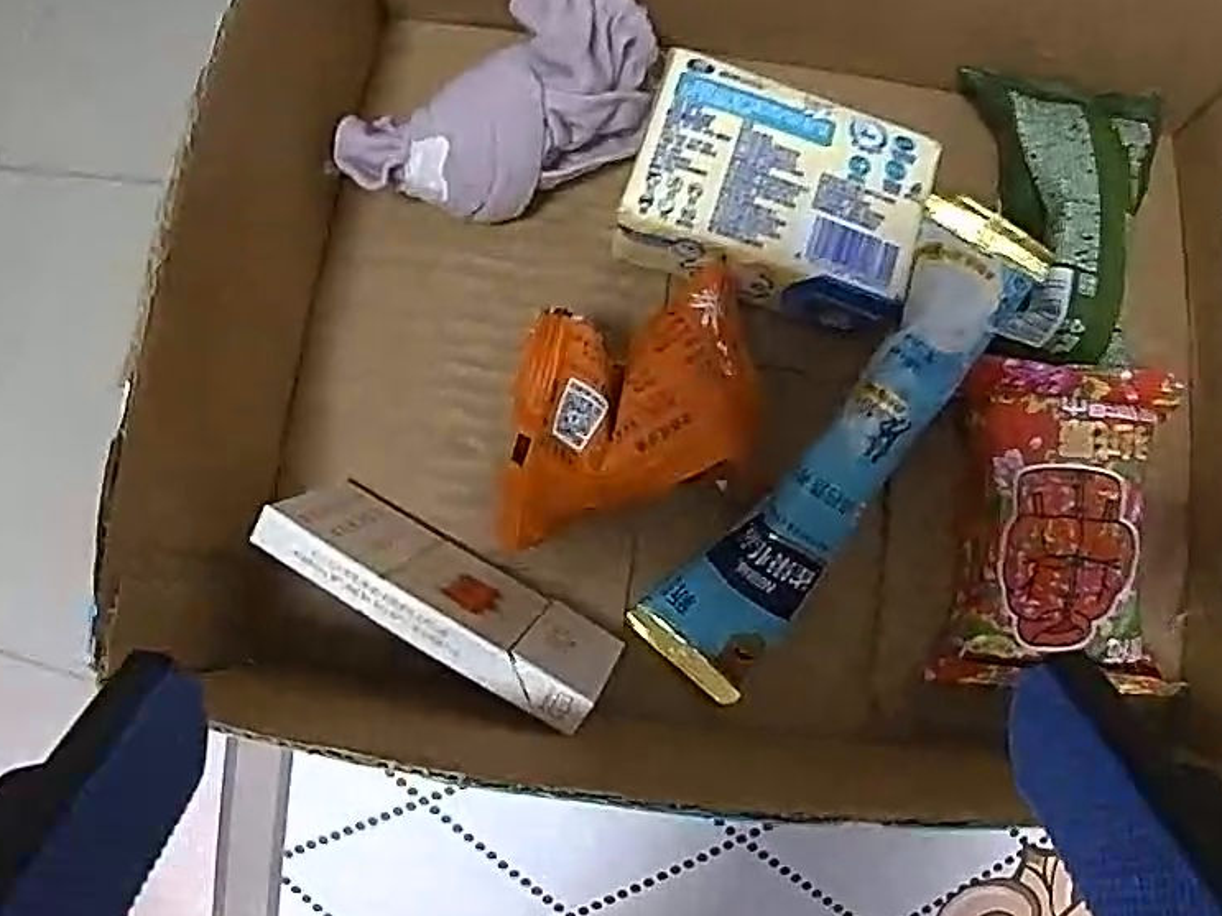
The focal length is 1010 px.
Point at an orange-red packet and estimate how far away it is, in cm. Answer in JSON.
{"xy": [599, 438], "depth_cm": 27.2}
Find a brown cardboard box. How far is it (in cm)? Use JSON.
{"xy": [334, 334], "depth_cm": 33.0}
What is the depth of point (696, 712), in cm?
30.1
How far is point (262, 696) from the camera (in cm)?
23.8
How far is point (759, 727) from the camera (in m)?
0.301
